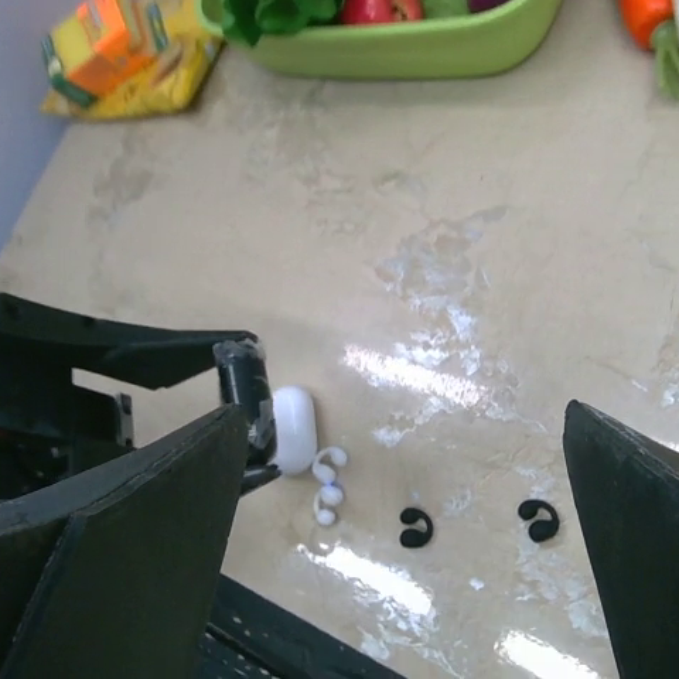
How far is the white earbud seen at (323, 473) from the end effector fingertips? -> about 270 millimetres
If you want to line up with the black earbud seen at (543, 529), is it a left or a right move? -> right
How much more must the gripper move forward for its fingers to be level with the black earbud seen at (543, 529)? -> about 52 millimetres
